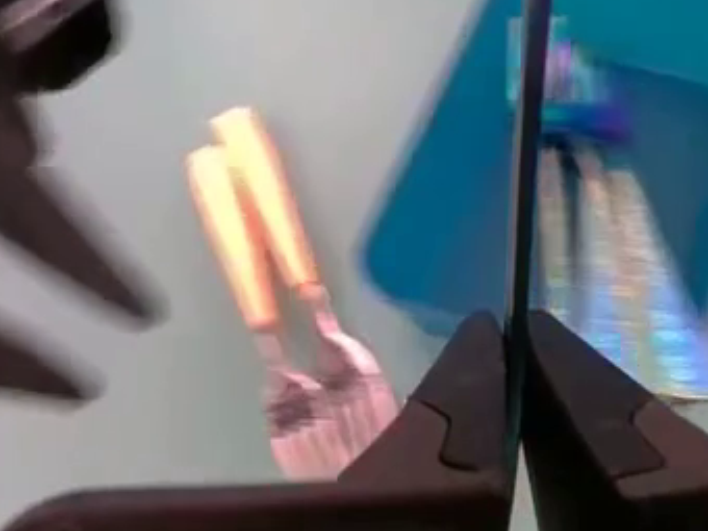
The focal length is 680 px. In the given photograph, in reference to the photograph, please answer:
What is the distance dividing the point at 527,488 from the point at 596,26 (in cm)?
21.8

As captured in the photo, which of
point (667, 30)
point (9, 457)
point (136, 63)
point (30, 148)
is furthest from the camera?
point (136, 63)

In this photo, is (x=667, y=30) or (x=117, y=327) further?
(x=117, y=327)

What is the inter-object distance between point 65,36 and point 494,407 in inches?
7.37

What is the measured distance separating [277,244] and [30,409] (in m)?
0.139

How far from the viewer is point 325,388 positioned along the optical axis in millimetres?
298

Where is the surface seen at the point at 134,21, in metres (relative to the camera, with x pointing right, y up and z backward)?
(-0.135, 0.151, -0.430)

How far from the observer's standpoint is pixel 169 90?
0.398 meters

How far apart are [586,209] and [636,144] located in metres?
0.073

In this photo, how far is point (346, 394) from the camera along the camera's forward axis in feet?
0.970

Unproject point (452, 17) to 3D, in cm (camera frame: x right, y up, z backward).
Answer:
(5.6, 13.9, -36.9)

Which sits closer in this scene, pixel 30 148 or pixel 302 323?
pixel 30 148

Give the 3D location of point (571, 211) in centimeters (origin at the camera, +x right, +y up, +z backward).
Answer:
(10.1, 2.5, -30.2)

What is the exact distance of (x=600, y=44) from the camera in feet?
1.058

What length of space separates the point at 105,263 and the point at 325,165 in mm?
206

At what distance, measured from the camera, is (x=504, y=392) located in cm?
7.7

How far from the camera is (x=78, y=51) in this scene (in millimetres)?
214

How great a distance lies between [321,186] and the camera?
34.6cm

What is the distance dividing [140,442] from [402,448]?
0.912ft

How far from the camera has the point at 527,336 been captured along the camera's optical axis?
91 mm

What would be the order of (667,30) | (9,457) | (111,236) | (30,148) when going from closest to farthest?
(30,148) < (667,30) < (9,457) < (111,236)

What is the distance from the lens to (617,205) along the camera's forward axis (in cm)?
25.5

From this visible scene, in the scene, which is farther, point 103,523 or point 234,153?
point 234,153
